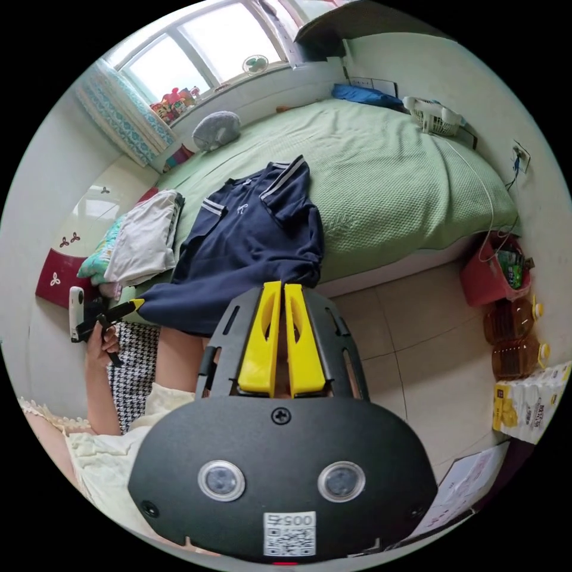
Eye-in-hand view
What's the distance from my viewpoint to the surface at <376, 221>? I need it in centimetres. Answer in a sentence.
From where the picture was taken, the surface at <376, 221> is about 31.7 cm away.

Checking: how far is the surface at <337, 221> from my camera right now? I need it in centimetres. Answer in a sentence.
From where the picture was taken, the surface at <337, 221> is about 33.4 cm away.

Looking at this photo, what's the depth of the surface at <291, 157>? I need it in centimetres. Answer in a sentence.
Seen from the camera, the surface at <291, 157> lies at a depth of 47.4 cm.

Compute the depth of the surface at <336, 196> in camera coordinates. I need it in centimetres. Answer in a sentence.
The distance between the lens and the surface at <336, 196> is 34.6 cm.

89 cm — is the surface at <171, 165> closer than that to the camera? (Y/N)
N.

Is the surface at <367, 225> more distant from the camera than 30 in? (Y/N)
N.

